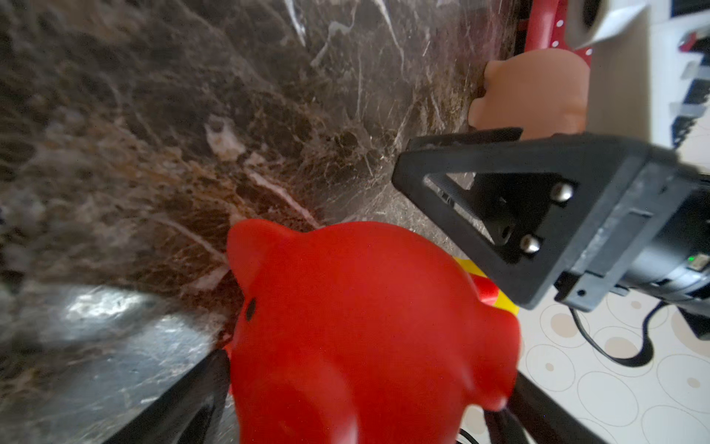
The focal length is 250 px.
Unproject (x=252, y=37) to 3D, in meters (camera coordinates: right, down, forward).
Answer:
(-0.038, -0.067, 0.096)

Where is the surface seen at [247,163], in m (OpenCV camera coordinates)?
(-0.045, -0.024, 0.108)

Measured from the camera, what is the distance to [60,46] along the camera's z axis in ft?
0.209

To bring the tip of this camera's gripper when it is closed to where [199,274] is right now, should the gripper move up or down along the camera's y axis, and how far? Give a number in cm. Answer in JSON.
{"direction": "up", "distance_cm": 2.9}

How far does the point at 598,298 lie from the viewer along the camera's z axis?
0.107m

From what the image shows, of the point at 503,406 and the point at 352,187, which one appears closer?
the point at 503,406

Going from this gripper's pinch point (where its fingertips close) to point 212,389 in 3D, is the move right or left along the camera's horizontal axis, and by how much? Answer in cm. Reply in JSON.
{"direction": "left", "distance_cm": 4.7}

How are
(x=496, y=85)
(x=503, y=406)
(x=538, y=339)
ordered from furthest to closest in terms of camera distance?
(x=538, y=339) → (x=496, y=85) → (x=503, y=406)

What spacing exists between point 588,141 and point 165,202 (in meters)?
0.149

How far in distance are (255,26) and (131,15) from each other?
0.128 feet

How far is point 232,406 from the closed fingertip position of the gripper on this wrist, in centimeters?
9.4

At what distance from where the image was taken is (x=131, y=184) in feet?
0.267

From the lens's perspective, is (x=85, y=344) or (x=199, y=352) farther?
(x=199, y=352)

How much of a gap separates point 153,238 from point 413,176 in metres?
0.106

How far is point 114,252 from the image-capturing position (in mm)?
83

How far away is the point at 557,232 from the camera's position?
9.2 cm

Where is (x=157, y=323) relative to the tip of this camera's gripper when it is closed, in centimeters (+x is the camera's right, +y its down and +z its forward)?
(-7.7, -1.3, 0.4)

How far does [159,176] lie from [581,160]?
14.6 cm

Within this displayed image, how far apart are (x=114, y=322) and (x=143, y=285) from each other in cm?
1.4

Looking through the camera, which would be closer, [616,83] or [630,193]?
[630,193]

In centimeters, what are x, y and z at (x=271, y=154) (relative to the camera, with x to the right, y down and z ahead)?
(-3.7, -2.9, 11.6)

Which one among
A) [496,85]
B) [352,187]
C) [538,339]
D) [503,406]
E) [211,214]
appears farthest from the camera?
[538,339]

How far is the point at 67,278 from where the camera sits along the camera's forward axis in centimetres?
7.6

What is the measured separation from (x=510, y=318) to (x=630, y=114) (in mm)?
115

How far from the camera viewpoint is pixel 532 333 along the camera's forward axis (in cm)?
70.6

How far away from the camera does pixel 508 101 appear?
0.831ft

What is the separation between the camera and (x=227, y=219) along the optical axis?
0.109 m
